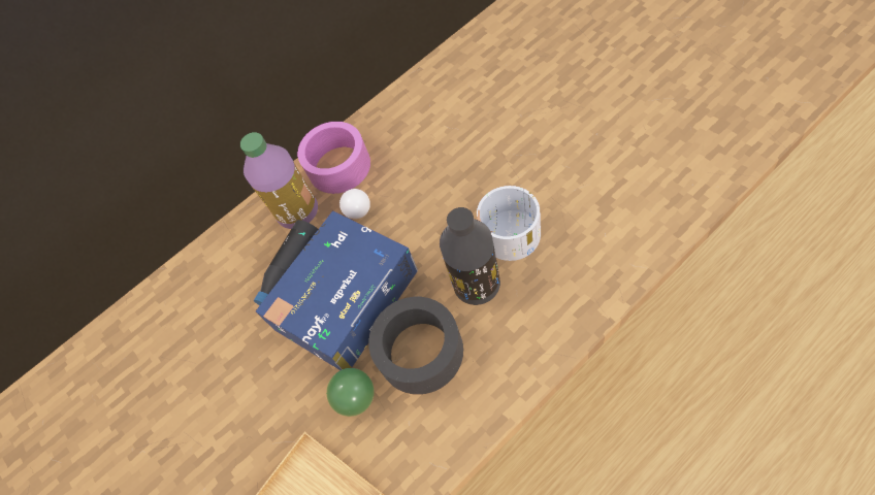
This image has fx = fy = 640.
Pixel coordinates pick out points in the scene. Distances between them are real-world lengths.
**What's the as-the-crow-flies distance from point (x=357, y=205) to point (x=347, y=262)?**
About 0.109 meters

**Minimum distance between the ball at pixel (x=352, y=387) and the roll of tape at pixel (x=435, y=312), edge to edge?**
About 0.014 meters

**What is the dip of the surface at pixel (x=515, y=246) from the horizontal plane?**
About 90 deg

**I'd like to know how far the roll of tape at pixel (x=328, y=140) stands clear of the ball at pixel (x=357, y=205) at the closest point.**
About 0.022 meters

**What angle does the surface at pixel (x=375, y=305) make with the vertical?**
About 1 deg

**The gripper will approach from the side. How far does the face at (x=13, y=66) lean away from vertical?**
About 0 deg

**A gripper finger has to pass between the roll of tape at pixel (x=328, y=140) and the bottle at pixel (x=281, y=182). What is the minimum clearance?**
About 0.012 meters

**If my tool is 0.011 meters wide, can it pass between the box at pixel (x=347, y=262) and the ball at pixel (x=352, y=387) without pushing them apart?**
Nope

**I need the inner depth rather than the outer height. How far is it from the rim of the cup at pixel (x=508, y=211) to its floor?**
About 0.053 meters

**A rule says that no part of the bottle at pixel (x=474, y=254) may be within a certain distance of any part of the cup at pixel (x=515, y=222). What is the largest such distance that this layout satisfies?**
About 0.014 meters

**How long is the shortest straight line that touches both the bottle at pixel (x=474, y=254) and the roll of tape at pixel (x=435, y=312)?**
About 0.031 meters

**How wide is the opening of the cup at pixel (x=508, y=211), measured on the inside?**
About 0.073 meters

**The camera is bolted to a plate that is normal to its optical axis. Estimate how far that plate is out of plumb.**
About 59 deg

